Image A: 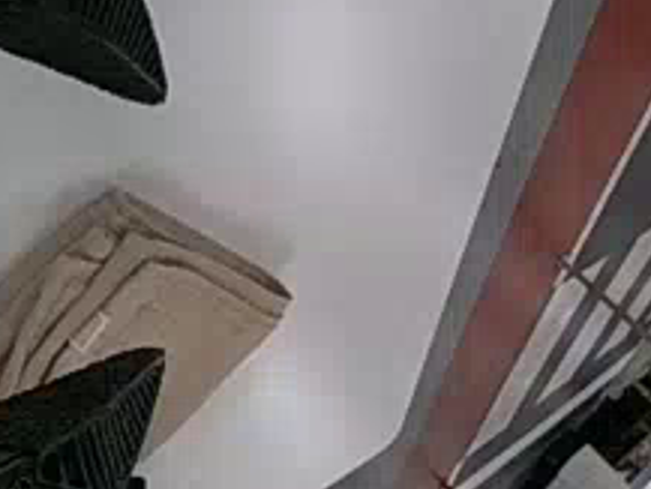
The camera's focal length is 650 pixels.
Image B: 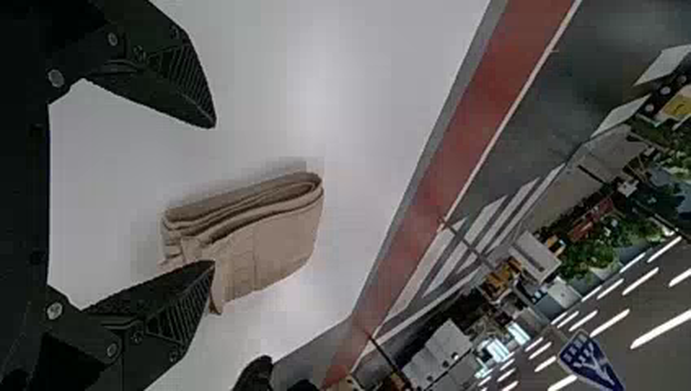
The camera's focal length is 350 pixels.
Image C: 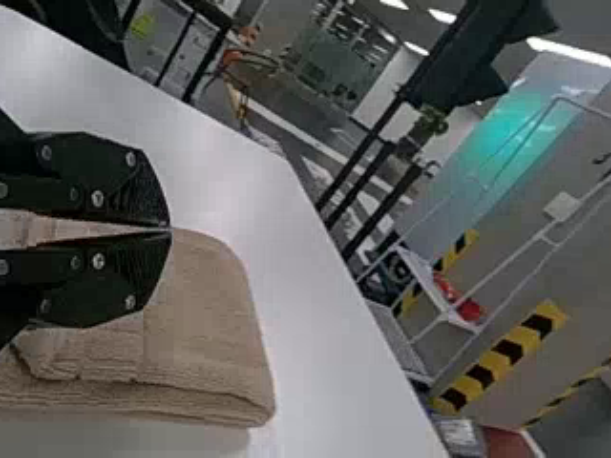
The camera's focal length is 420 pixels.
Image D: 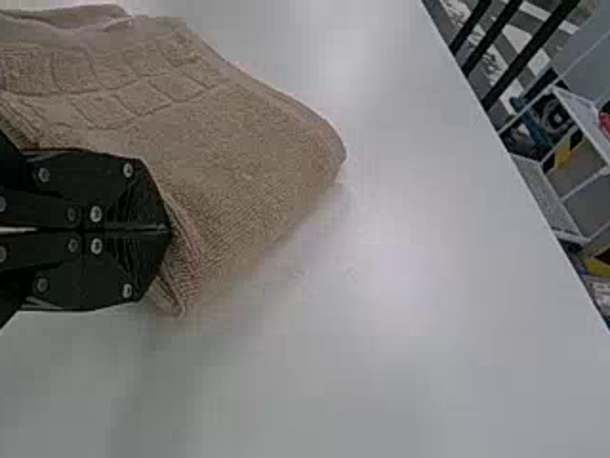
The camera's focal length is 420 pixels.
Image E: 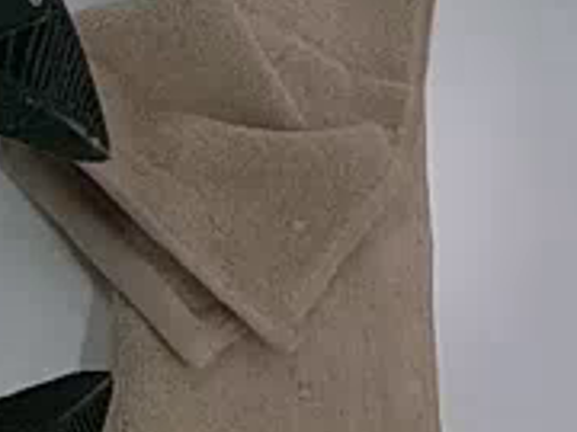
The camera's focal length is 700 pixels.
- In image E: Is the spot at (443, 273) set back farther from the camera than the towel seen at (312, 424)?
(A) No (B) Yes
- B
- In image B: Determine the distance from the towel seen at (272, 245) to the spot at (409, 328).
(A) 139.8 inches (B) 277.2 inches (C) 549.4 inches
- B
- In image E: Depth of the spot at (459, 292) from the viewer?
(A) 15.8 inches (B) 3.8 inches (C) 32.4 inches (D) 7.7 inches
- A
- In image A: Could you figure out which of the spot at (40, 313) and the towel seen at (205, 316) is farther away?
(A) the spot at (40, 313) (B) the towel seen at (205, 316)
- B
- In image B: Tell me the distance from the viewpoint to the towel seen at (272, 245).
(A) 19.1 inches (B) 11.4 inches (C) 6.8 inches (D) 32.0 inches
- A
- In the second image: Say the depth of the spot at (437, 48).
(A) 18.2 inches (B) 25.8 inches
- A
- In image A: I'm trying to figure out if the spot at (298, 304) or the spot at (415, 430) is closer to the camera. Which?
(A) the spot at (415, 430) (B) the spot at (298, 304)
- B
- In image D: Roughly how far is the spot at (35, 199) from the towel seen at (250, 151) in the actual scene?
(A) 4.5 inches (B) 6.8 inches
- B
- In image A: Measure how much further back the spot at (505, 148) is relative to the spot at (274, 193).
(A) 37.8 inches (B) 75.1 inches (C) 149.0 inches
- B
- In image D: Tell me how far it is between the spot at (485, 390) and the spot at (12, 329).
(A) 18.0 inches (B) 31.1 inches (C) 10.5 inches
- C
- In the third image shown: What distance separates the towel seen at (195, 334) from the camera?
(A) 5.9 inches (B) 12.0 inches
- B
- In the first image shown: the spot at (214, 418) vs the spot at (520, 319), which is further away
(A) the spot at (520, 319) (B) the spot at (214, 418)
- A
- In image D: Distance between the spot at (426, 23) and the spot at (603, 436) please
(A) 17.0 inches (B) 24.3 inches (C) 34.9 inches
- B
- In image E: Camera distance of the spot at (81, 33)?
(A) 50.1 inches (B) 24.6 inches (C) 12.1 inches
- C
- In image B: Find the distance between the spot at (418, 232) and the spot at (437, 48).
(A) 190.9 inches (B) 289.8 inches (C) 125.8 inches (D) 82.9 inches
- C
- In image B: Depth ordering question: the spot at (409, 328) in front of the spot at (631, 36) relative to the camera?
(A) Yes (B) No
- B
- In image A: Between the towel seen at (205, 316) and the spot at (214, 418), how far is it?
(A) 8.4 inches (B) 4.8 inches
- A
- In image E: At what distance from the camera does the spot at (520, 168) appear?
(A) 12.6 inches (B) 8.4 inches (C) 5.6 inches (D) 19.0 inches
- D
